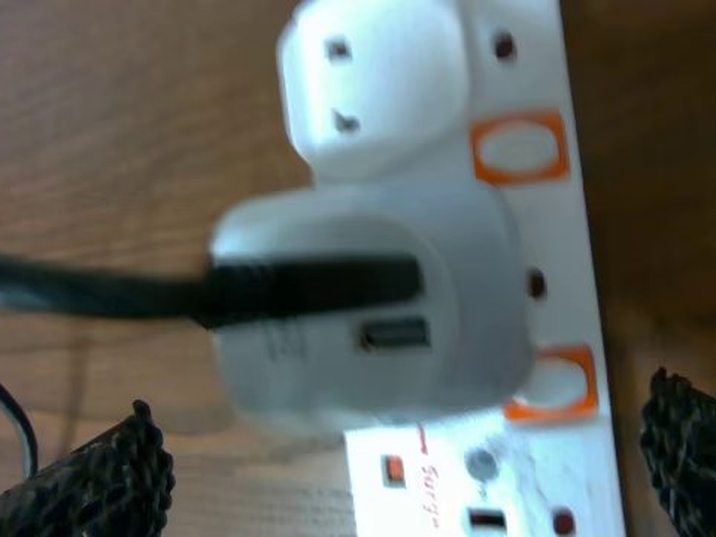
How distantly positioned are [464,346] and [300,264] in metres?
0.035

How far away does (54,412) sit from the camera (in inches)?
8.41

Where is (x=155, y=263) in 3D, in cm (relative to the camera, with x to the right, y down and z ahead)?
(-7.6, -0.2, 18.7)

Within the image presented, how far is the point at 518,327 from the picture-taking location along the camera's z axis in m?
0.082

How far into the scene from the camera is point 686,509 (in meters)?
0.072

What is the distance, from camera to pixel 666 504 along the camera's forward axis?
0.079m

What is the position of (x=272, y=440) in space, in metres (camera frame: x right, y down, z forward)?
(-0.029, 0.059, 0.168)

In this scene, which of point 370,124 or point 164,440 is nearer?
point 370,124

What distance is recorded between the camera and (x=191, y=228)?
0.589 feet

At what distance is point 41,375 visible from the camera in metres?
0.216

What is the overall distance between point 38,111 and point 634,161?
9.02 inches

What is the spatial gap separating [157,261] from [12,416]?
10.6cm

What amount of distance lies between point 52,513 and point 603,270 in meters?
0.125

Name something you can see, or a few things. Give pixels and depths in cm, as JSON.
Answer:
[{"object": "pale plug", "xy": [361, 382], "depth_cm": 8.8}, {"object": "socket strip", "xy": [549, 492], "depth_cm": 10.9}]

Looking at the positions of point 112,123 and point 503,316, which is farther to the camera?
point 112,123

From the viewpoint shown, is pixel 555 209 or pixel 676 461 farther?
pixel 555 209

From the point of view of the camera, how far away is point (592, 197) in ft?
0.408

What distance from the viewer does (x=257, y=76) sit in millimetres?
166
